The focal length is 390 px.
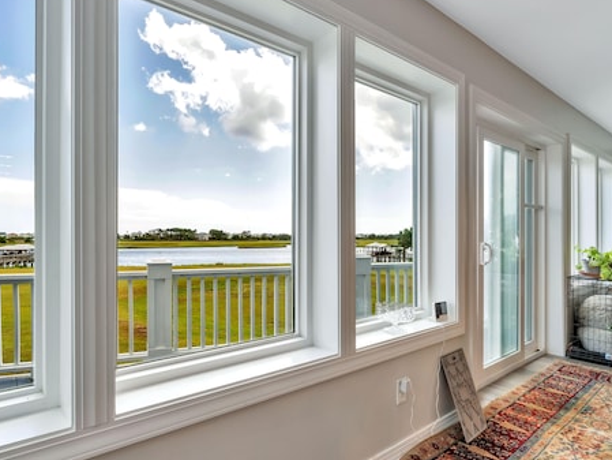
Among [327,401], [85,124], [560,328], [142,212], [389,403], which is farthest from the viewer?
[560,328]

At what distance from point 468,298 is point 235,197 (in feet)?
5.75

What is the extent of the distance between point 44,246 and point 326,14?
1478 millimetres

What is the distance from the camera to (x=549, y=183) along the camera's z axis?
4.02m

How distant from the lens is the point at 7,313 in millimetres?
1130

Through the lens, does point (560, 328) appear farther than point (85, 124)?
Yes

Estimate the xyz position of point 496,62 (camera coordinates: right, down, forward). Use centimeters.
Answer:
(136, -120, 302)

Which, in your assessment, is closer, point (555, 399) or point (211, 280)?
point (211, 280)

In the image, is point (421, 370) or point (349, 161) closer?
point (349, 161)

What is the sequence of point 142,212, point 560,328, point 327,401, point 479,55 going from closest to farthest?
point 142,212, point 327,401, point 479,55, point 560,328

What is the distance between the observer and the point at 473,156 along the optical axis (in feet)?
8.93

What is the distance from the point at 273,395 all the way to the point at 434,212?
66.9 inches

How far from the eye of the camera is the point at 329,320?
1.82 meters

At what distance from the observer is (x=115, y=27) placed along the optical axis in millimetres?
1166

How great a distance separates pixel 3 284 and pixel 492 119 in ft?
10.7

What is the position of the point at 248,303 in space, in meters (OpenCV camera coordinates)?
(-0.29, 0.36, 1.85)

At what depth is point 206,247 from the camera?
1.63 m

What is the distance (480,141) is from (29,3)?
293 centimetres

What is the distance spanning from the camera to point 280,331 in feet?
6.14

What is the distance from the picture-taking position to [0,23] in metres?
1.11

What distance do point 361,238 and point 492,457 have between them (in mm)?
1364

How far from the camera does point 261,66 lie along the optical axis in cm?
182

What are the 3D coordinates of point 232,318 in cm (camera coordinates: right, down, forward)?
(-35, 42, 177)
